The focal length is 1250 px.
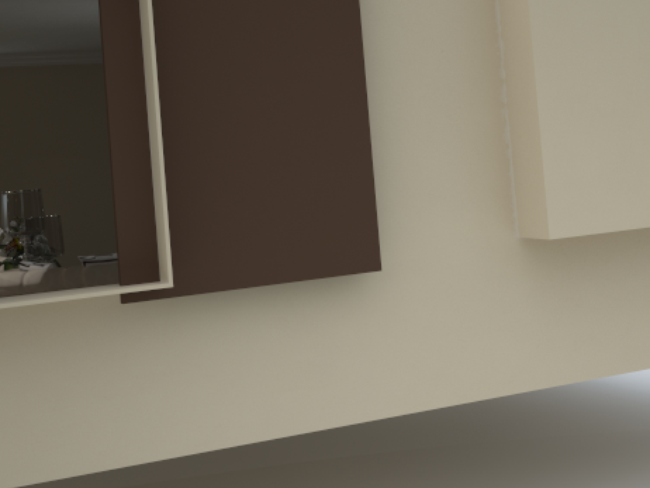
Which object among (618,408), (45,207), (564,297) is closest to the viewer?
(564,297)

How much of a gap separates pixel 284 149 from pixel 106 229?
8644 millimetres

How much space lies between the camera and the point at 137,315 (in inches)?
187

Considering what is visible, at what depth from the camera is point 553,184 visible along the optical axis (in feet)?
16.4

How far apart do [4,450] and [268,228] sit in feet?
3.88

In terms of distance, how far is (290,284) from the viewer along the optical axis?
16.2 ft

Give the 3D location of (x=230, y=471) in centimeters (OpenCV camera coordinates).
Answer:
(-54, 133, 767)

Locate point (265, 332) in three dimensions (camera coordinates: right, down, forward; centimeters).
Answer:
(-22, 33, 491)

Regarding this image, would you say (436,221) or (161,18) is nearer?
(161,18)

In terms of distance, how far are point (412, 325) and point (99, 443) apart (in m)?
1.28

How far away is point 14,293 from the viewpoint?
7.14m

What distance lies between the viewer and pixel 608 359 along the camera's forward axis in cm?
544

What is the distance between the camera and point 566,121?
16.5ft

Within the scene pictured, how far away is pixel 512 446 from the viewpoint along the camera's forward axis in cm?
746

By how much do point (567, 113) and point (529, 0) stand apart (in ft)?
1.60

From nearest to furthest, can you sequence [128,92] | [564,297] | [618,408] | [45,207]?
[128,92] < [564,297] < [618,408] < [45,207]

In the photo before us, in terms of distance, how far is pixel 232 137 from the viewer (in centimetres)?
471

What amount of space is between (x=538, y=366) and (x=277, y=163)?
4.81ft

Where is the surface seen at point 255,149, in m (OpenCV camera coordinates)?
(-0.26, -0.36, 4.75)

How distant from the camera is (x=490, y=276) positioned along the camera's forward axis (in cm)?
523

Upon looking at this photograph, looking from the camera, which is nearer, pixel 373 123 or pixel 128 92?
pixel 128 92

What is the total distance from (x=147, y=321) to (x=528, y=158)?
5.40 ft
